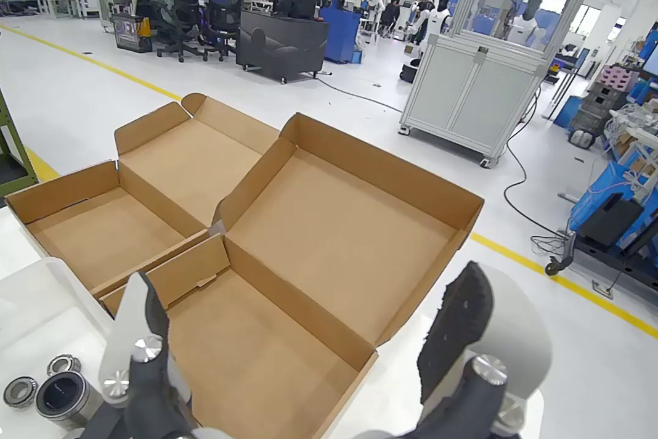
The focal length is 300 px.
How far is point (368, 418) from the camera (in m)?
0.394
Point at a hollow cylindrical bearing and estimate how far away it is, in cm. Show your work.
Pixel: (63, 362)
Edge pixels: (47, 366), (79, 361)
Size in the image = sqrt((79 - 47)^2 + (366 - 361)^2) = 32 px
Real size ≈ 3.9 cm
Depth = focal length * real size / size in the image = 300 * 3.9 / 32 = 36.6 cm
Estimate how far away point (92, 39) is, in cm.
360.1
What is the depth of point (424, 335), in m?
0.493
